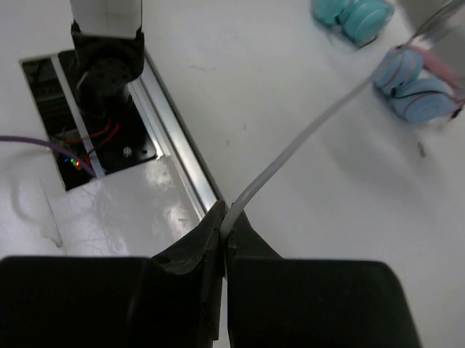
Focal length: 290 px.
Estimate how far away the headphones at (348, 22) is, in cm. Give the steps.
Actual size ≈ 13.4 cm
Edge pixels: (320, 22), (388, 22)
Size in pixels = 388 - 320 = 68 px
Depth = focal length * actual size / size in pixels = 290 * 13.4 / 68 = 57.1 cm
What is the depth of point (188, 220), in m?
0.35
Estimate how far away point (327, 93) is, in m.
0.52
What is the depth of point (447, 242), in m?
0.45
